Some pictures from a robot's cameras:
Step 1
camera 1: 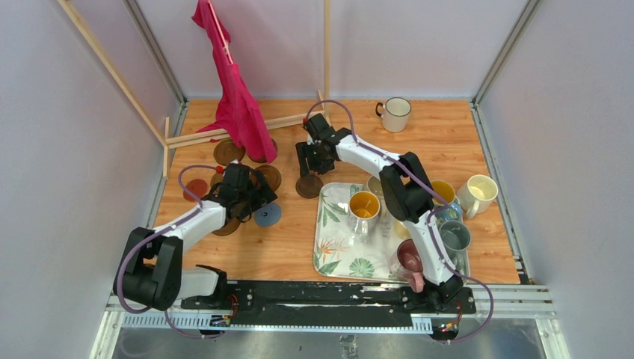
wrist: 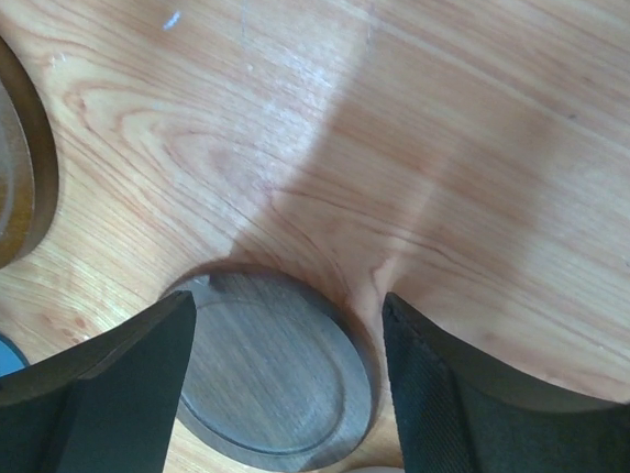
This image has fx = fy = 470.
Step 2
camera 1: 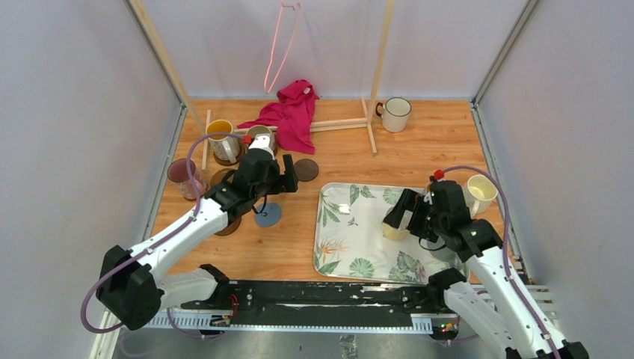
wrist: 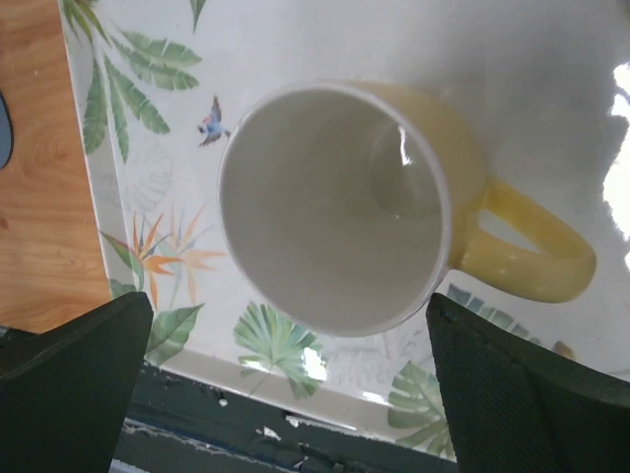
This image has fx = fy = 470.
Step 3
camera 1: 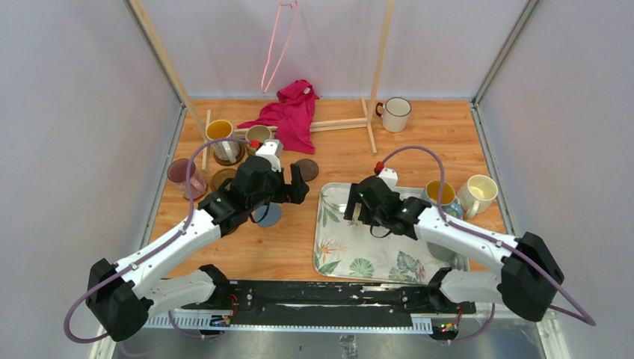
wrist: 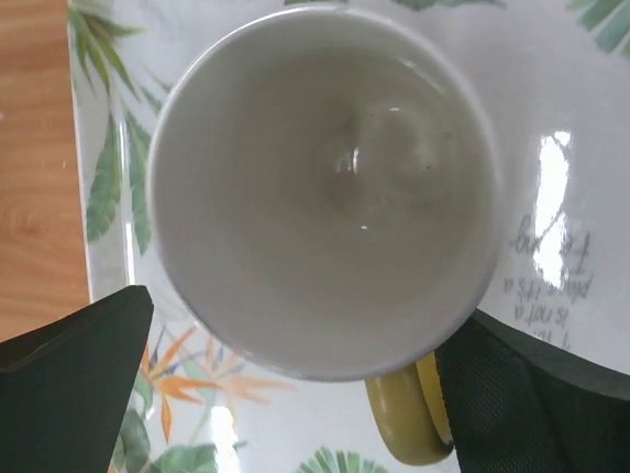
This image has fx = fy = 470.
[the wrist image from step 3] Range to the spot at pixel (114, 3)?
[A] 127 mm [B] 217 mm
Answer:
[B]
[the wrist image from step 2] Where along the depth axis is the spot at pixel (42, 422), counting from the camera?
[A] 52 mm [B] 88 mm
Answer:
[B]
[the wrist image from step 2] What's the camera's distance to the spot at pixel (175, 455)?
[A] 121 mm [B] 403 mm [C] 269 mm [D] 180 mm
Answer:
[B]
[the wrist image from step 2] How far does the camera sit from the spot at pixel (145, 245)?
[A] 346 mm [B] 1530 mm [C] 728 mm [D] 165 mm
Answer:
[A]
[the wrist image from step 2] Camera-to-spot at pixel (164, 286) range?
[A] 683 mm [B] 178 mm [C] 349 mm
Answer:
[C]
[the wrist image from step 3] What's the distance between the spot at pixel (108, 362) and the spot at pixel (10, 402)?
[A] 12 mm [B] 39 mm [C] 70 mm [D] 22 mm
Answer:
[B]
